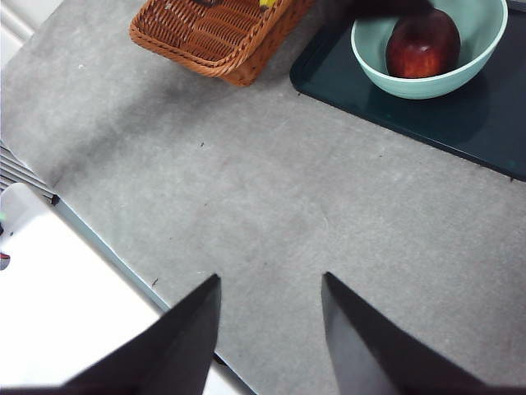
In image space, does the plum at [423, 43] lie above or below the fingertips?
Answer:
Above.
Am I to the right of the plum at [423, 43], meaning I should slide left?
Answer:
No.
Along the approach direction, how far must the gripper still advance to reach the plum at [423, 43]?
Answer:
21.9 cm.
